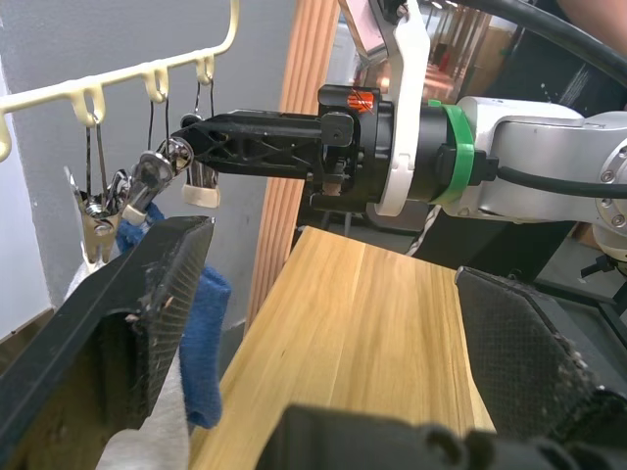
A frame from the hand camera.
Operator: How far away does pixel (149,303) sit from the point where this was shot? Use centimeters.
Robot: Approx. 6.1 centimeters
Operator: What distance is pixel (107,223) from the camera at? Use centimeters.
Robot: Approx. 14.8 centimeters
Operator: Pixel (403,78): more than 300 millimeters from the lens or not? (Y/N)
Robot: N
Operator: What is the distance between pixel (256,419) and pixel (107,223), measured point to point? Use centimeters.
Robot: Approx. 24.7 centimeters
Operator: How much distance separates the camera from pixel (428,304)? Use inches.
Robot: Approx. 18.7 inches
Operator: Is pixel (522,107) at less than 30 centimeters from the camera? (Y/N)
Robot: Y
